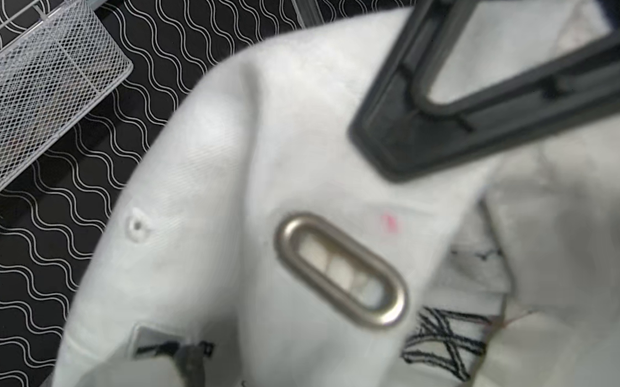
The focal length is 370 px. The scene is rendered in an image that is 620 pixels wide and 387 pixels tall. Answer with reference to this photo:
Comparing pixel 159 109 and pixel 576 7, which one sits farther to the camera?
pixel 159 109

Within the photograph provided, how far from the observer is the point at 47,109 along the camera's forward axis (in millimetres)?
371

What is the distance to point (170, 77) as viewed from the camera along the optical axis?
2.031 feet

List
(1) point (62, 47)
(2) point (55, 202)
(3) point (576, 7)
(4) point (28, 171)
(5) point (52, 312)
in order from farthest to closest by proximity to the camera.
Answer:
(5) point (52, 312), (2) point (55, 202), (4) point (28, 171), (1) point (62, 47), (3) point (576, 7)

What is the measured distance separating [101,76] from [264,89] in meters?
0.413

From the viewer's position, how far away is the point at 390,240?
0.077 m

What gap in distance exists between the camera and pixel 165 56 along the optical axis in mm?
602

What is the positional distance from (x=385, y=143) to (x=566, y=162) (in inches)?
1.46

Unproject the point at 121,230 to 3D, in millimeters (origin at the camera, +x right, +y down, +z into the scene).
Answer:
(-58, 11, 107)

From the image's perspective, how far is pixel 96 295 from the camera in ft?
0.356

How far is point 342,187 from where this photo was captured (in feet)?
0.263

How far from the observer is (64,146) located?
0.516m

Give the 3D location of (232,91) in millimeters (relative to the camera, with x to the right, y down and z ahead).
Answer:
(-21, -25, 93)

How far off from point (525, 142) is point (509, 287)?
77 millimetres

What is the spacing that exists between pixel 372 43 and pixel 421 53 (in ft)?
0.036

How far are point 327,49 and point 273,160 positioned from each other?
0.089 feet

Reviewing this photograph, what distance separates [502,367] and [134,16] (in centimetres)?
61.8

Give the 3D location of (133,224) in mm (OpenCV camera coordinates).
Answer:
(-54, 9, 106)

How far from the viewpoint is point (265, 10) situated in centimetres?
73.7

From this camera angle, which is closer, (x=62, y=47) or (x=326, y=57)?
(x=326, y=57)

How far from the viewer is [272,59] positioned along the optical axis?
0.281ft

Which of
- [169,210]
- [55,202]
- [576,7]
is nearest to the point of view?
[576,7]

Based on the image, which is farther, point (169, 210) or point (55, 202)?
point (55, 202)
